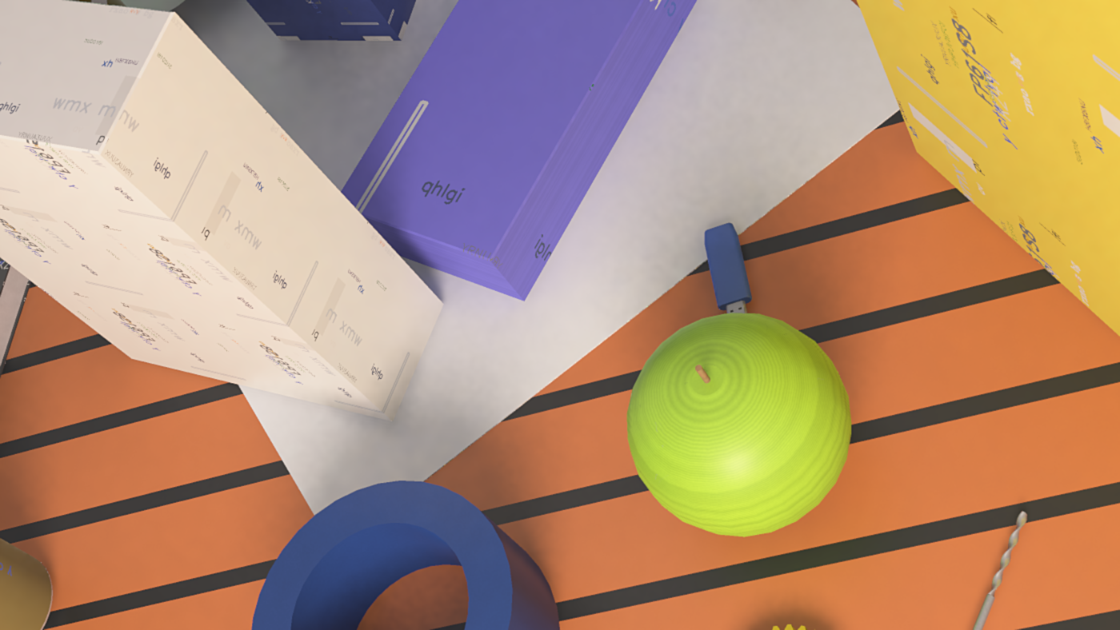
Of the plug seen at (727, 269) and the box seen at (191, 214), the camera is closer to the box.
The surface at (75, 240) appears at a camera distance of 70.8 centimetres.
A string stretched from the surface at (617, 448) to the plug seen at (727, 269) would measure 8.8 centimetres.
